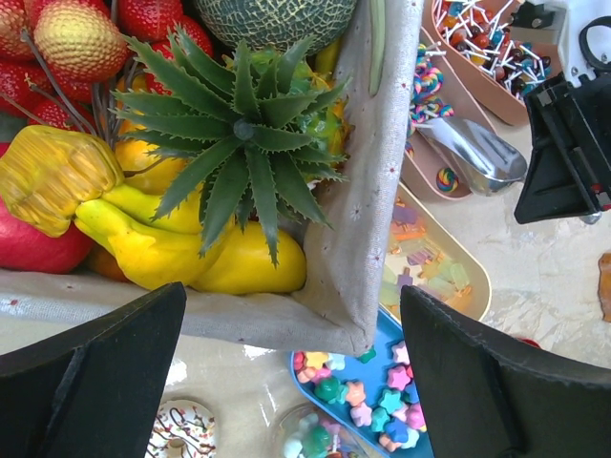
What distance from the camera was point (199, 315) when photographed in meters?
0.171

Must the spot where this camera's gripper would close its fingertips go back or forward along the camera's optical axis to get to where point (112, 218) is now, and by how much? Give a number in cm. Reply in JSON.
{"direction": "forward", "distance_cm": 3.4}

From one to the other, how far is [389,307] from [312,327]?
211mm

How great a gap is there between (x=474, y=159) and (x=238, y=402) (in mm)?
313

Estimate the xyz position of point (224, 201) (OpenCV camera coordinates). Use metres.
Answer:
(-0.036, -0.012, 0.152)

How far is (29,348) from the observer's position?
3.29 inches

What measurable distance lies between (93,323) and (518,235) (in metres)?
0.455

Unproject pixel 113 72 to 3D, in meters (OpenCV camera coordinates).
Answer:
(-0.104, -0.083, 0.193)

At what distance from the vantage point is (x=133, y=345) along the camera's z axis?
104 mm

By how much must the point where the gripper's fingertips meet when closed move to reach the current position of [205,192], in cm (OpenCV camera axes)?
(-3.7, -4.1, 1.0)

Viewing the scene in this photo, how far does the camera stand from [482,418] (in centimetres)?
8.0

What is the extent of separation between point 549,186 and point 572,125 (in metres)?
0.063

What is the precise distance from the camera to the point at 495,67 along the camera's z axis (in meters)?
0.405

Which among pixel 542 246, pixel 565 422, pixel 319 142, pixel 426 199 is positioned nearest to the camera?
pixel 565 422

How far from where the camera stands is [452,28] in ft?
1.305

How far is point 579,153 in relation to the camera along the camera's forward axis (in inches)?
9.91

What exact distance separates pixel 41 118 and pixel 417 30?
21.8 centimetres

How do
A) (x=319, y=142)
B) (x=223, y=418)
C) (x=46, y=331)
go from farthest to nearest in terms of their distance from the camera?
(x=223, y=418) → (x=46, y=331) → (x=319, y=142)

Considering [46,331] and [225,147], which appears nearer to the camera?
[225,147]

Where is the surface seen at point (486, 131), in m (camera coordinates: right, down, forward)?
(0.167, -0.097, 0.354)

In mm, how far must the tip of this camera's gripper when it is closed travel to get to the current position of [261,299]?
105

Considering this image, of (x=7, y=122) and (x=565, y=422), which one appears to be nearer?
(x=565, y=422)

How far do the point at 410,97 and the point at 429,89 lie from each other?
7.60 inches

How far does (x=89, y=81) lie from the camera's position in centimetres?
18.7

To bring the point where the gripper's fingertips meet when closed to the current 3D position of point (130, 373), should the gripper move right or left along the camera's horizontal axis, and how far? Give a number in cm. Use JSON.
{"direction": "left", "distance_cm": 4.2}

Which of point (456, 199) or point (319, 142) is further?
point (456, 199)

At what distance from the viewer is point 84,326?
97 millimetres
